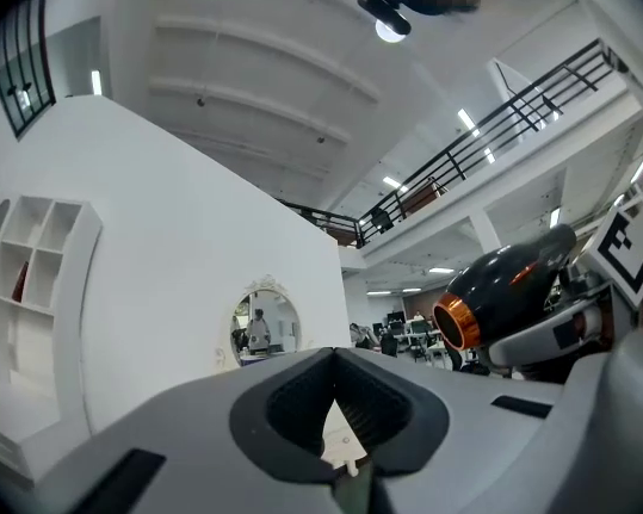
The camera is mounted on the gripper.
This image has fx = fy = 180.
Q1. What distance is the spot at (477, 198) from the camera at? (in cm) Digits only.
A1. 190.7

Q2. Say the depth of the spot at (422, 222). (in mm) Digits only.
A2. 2777

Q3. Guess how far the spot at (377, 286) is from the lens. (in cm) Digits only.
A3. 557.4

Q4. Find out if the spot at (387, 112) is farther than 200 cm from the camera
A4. Yep

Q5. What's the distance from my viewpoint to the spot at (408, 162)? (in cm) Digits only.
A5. 468.9

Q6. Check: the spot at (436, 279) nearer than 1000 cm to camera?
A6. Yep

